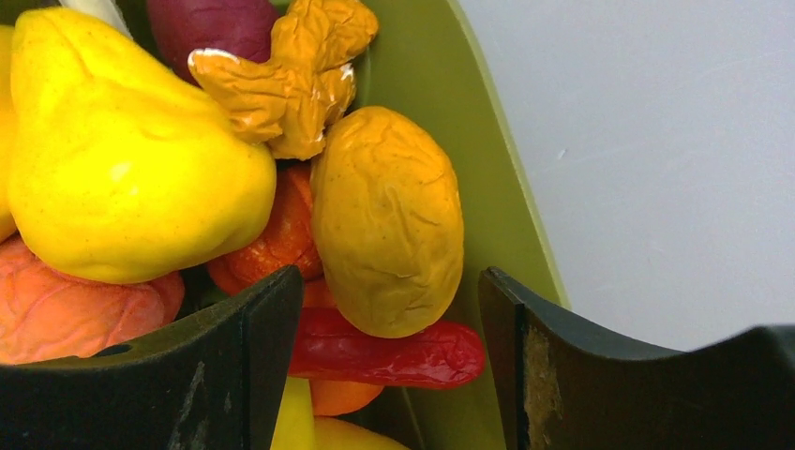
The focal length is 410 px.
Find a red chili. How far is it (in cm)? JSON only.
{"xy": [434, 360], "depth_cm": 16.5}
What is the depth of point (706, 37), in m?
0.159
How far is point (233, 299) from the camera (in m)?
0.108
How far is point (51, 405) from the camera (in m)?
0.047
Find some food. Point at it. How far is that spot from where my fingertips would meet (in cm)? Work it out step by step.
Where the fingertips would meet: at (389, 274), depth ≈ 14.9 cm
Food: at (186, 21), depth ≈ 13.3 cm
Ahead = object depth - fingertip depth = 13.3 - 14.9 = -1.6 cm
Right of the fingertips ≈ -6.7 cm
Down from the fingertips ≈ -8.5 cm
Straight-line distance = √(ahead² + right² + down²) = √((-1.6)² + (-6.7)² + (-8.5)²) = 10.9 cm
